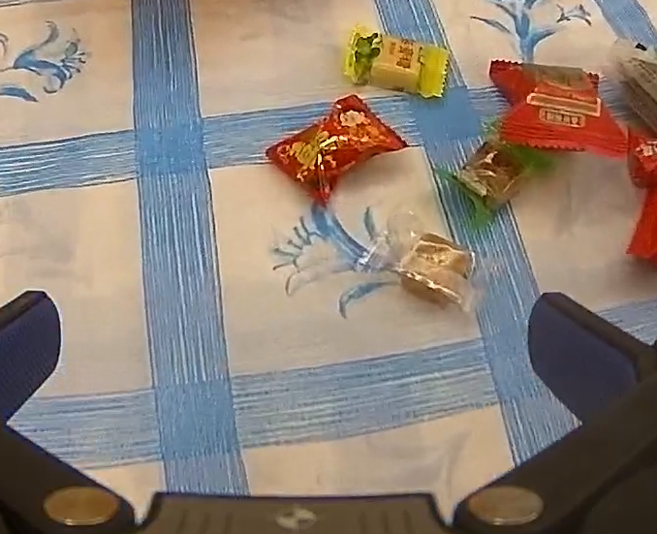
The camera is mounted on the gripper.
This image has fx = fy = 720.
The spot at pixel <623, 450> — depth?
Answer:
It's about 73 millimeters away.
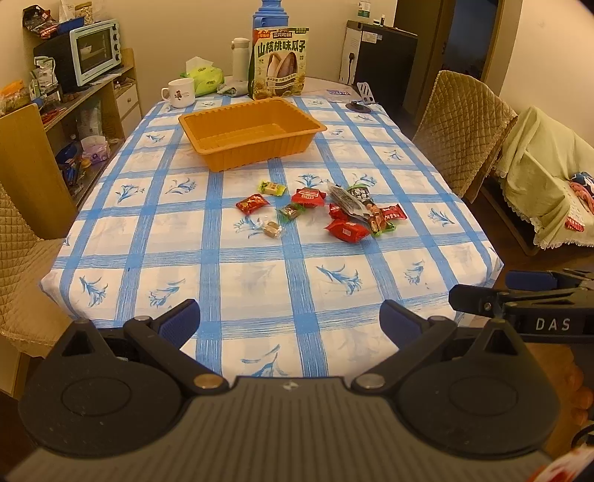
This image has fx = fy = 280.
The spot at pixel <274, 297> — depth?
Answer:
It's about 343 millimeters away.
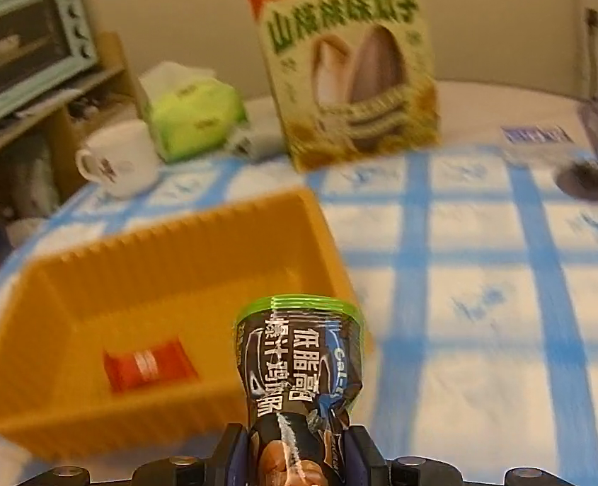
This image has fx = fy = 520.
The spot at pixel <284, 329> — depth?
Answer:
It's about 157 millimeters away.
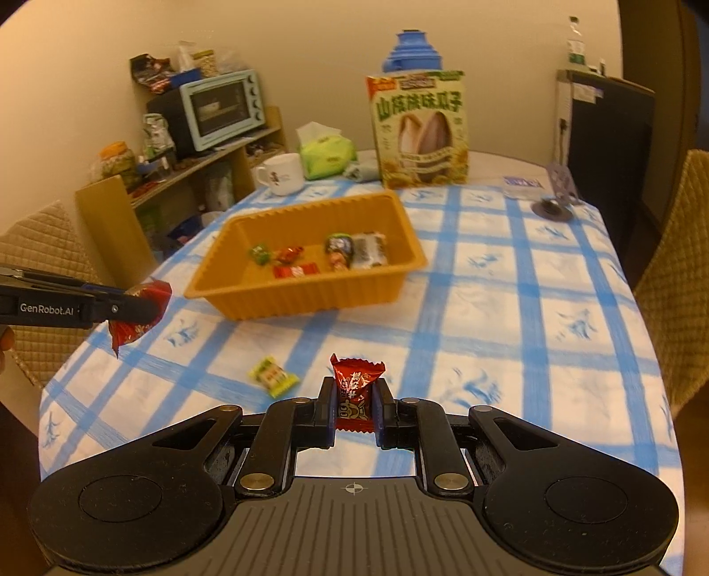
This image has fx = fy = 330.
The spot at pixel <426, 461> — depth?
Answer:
It's about 64 millimeters away.
